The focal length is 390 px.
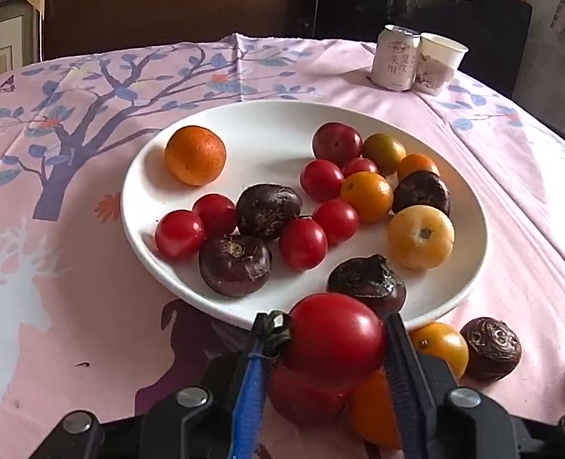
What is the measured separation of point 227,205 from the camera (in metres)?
0.238

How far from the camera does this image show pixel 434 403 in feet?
0.243

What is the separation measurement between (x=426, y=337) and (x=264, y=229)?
109mm

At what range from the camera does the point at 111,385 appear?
174 mm

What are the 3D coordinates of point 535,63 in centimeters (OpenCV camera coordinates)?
(108.5, -74.1, 130.5)

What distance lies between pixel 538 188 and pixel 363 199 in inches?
9.48

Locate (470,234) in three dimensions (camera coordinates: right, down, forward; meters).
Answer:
(0.131, 0.004, 0.248)

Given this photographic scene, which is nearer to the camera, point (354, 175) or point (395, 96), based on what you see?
point (354, 175)

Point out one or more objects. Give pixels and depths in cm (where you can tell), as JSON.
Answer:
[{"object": "white plate", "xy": [144, 228]}, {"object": "red tomato", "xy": [335, 341], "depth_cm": 10.1}, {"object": "paper cup", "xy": [438, 63], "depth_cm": 49.1}, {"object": "can", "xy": [395, 57], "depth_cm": 48.8}]

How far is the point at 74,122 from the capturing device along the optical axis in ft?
1.226

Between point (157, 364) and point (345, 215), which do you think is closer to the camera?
point (157, 364)

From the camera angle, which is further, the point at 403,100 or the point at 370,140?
the point at 403,100

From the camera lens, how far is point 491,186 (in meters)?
0.345

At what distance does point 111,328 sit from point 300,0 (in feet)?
3.960

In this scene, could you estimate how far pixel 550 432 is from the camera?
0.200ft

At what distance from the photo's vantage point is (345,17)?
1089mm

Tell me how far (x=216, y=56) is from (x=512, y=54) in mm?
1381

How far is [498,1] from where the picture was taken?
3.749ft
